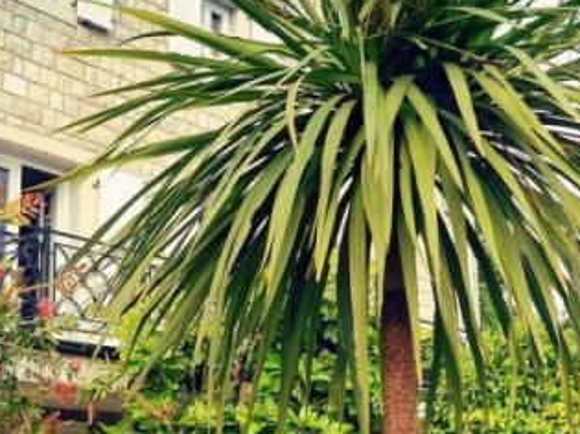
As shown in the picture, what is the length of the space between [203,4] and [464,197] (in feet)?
29.1

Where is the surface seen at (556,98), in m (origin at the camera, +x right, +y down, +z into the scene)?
(0.93, -0.41, 3.35)

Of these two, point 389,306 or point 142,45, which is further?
point 142,45

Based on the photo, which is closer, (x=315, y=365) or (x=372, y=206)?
(x=372, y=206)

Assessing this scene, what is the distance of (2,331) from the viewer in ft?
13.0

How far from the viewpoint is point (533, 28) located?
392 centimetres

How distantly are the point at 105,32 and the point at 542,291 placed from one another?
810cm

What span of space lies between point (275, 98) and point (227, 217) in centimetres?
51

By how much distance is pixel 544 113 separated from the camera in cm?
394

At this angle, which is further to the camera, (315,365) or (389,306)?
(315,365)

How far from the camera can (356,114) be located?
389 centimetres

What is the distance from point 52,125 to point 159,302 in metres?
6.52

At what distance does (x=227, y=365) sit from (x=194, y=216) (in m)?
0.90

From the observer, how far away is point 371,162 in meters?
3.28

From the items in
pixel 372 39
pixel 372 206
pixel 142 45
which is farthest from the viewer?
pixel 142 45

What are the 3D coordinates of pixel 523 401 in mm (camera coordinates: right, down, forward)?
(1844, 1458, 7466)

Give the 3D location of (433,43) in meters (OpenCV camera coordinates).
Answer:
(0.55, -0.66, 3.75)

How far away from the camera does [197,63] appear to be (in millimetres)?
3999

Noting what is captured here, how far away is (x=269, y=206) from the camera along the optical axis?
13.5ft

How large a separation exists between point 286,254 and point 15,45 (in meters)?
7.17

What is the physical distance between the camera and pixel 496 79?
141 inches

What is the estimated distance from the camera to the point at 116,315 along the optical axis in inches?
147

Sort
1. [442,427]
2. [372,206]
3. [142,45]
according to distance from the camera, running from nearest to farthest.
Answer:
[372,206] < [442,427] < [142,45]
